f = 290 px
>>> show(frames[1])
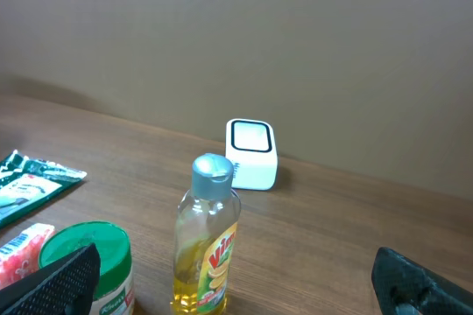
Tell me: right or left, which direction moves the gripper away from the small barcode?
right
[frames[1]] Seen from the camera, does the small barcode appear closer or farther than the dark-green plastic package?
closer
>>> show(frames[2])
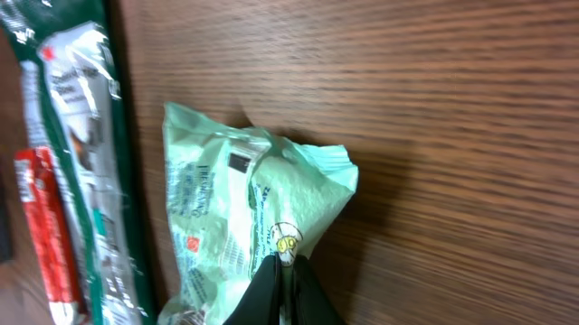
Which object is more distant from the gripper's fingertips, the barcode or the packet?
barcode
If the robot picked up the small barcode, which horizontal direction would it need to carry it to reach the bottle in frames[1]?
right
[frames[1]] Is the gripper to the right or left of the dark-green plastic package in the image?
right
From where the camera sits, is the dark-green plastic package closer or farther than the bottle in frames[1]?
farther
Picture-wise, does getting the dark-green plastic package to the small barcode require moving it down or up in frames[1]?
down
